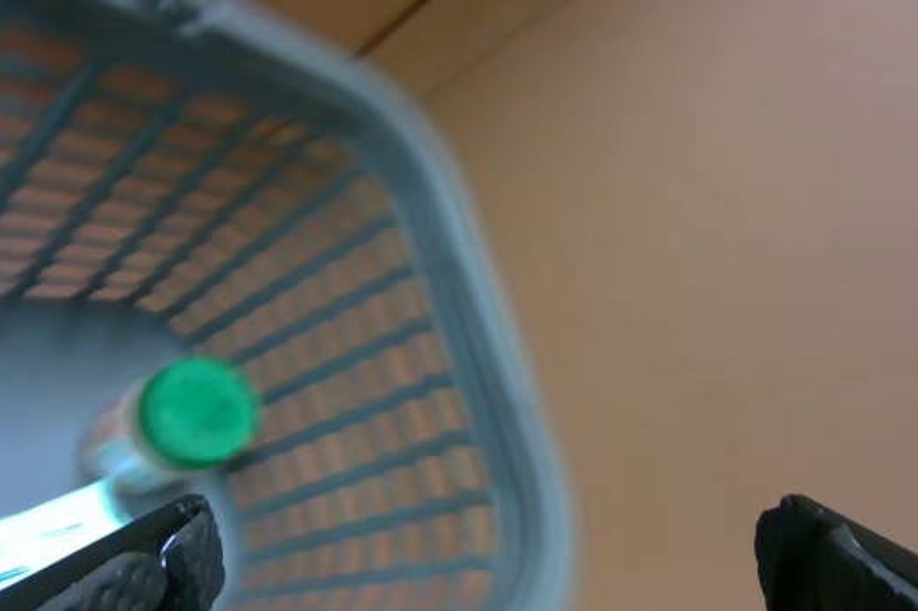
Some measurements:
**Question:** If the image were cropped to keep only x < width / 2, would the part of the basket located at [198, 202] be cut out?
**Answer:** no

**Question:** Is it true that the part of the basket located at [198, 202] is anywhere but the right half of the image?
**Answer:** yes

